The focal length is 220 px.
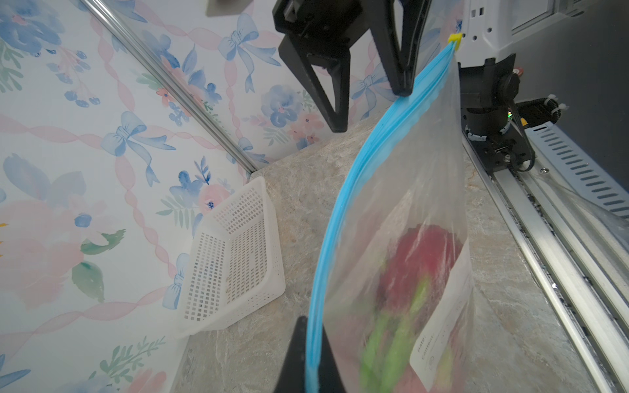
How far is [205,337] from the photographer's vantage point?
53.9 cm

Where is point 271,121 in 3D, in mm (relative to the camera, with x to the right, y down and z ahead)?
(-144, -268, 814)

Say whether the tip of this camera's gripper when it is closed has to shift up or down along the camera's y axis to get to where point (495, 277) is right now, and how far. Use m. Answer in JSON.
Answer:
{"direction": "down", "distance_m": 0.054}

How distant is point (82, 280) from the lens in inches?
17.94

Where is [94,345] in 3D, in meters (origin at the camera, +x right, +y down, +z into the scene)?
(-0.436, 0.276, 0.444)

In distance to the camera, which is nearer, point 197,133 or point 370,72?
point 370,72

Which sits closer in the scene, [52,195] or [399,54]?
[399,54]

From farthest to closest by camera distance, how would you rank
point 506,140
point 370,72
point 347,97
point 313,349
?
1. point 370,72
2. point 506,140
3. point 347,97
4. point 313,349

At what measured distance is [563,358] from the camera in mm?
243

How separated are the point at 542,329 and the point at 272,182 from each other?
2.308ft

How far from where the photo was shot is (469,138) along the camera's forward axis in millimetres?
441

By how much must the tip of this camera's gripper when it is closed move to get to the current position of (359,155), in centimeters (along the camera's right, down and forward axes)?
(2.2, -6.9, 0.7)

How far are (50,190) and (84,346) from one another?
0.987 feet

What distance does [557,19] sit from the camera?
1.686 feet

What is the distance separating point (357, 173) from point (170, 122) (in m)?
0.814

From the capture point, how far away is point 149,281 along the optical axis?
1.823ft

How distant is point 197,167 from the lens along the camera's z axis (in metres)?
0.757

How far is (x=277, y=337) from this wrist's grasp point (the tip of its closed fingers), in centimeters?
40.7

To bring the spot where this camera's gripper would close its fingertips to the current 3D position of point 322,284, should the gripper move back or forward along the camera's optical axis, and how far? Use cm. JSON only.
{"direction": "back", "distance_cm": 2.1}

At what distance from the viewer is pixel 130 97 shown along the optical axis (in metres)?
0.636

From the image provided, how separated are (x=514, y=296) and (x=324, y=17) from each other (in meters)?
0.381

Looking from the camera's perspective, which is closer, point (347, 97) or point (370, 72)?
point (347, 97)

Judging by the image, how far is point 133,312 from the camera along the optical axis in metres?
0.511

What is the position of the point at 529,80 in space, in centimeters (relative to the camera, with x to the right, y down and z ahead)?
(45.8, -23.3, 46.1)

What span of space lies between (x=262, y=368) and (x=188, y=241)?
41.2cm

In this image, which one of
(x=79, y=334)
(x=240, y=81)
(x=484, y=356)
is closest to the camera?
(x=484, y=356)

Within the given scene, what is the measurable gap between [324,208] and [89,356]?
562mm
